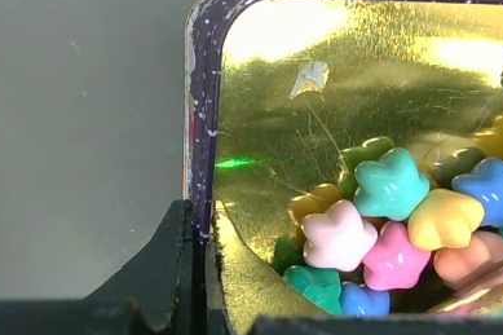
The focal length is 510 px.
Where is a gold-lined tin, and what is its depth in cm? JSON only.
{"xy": [321, 58], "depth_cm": 14.8}
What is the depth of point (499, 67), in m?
0.151
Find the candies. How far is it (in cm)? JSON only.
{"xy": [398, 214], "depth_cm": 15.8}
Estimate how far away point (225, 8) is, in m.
0.112
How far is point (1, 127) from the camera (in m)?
0.263
